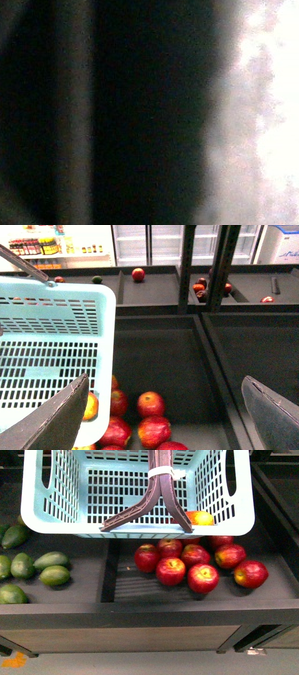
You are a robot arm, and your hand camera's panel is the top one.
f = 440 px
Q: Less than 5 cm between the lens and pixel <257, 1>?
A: No
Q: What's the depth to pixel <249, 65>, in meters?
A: Around 0.095 m
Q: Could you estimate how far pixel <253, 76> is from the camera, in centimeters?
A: Around 9.6 cm
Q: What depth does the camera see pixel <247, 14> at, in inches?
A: Around 3.7 in
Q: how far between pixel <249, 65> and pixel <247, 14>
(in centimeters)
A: Around 1.0 cm
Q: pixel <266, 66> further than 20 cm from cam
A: No
